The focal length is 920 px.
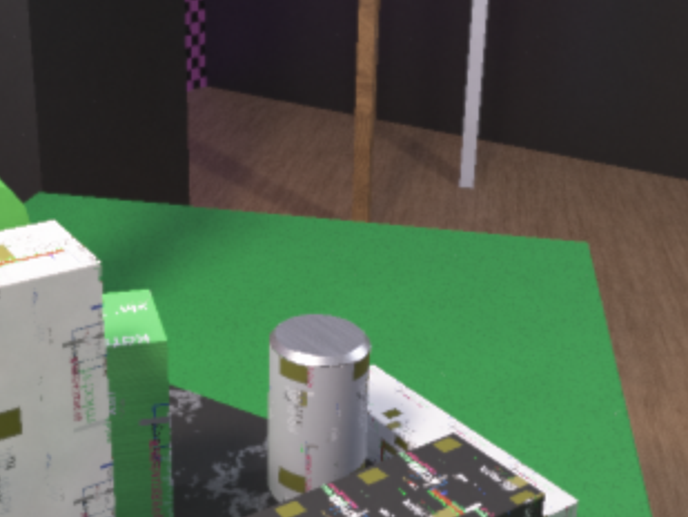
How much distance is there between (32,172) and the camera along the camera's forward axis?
4.889ft

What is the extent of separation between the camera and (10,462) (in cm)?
44.5

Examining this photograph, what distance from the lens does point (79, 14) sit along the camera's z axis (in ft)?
5.152

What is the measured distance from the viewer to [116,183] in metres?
1.847

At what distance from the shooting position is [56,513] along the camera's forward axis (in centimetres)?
47.3

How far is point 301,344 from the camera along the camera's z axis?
2.018ft

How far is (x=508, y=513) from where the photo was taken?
55.4 centimetres
